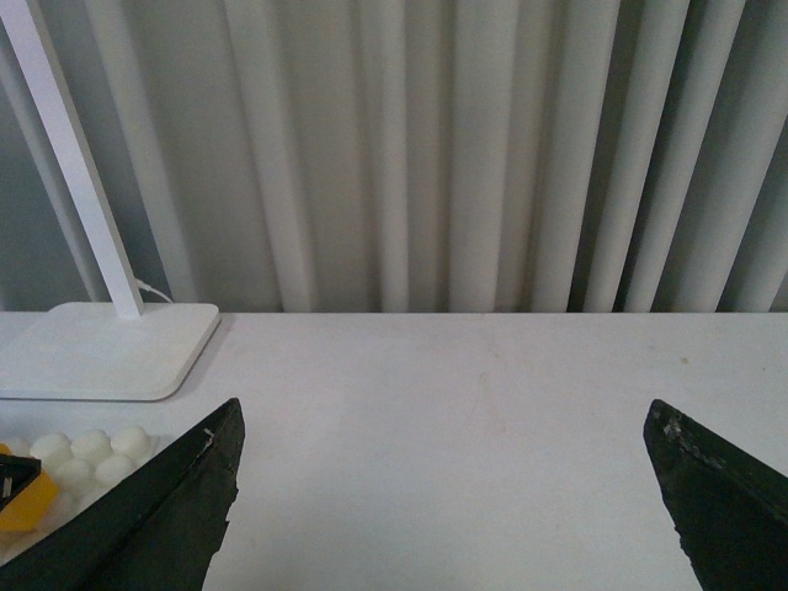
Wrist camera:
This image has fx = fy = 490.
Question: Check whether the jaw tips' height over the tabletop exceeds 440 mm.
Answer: No

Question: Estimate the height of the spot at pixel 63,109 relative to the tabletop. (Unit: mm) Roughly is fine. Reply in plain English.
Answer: Relative to the tabletop, the height of the spot at pixel 63,109 is 252 mm.

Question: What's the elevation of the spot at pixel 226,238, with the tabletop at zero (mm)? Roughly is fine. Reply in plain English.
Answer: The spot at pixel 226,238 is 79 mm above the tabletop.

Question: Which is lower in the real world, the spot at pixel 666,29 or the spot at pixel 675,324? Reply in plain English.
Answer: The one that's lower is the spot at pixel 675,324.

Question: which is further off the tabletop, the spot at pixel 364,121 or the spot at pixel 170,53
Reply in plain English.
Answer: The one that's higher is the spot at pixel 170,53.

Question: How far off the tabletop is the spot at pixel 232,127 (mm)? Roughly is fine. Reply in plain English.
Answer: Measured up from the tabletop, the spot at pixel 232,127 is at 215 mm.

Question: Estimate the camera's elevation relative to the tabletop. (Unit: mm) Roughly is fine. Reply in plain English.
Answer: The lens's height over the tabletop is 306 mm.

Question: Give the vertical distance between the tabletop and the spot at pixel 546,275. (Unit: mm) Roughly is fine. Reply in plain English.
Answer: Relative to the tabletop, the height of the spot at pixel 546,275 is 45 mm.

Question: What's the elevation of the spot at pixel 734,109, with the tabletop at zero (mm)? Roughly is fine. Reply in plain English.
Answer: The spot at pixel 734,109 is 232 mm above the tabletop.

